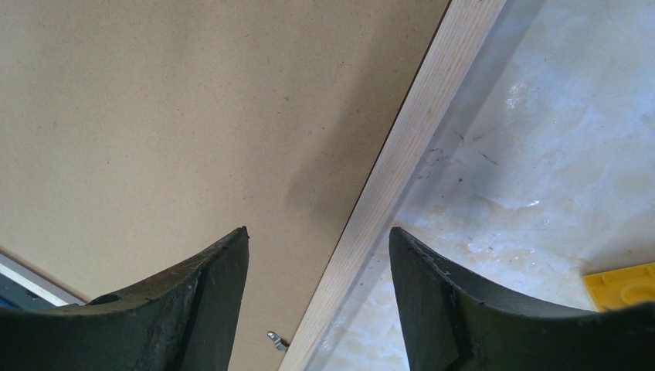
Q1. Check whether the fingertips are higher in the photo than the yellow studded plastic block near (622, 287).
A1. yes

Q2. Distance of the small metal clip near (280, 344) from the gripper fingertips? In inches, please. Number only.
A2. 5.2

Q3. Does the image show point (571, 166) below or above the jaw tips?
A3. above

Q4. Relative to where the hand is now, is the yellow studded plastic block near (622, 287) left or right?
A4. right

